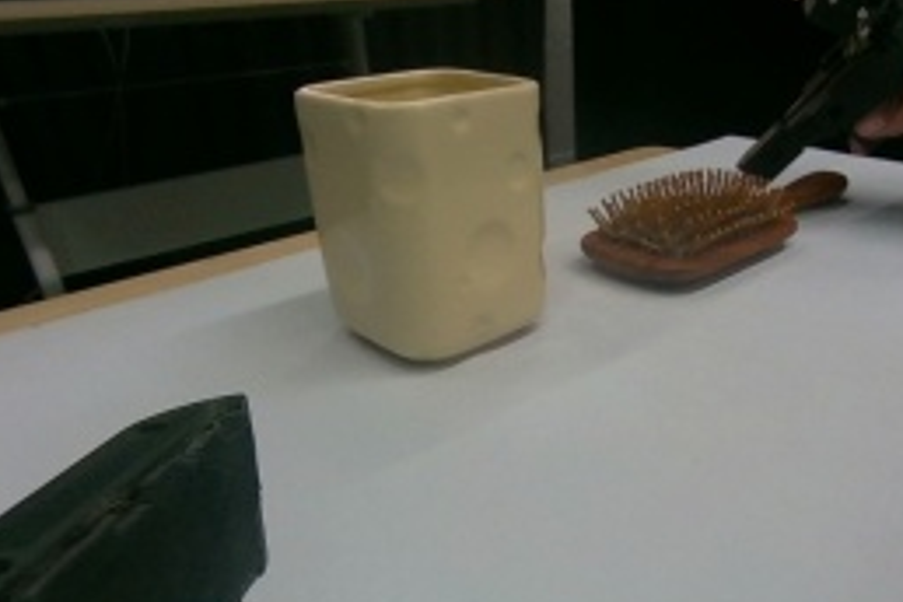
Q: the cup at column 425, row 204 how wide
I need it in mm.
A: About 100 millimeters.
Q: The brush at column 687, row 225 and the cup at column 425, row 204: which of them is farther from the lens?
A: The brush.
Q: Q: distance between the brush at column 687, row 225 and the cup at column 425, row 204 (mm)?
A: About 179 millimeters.
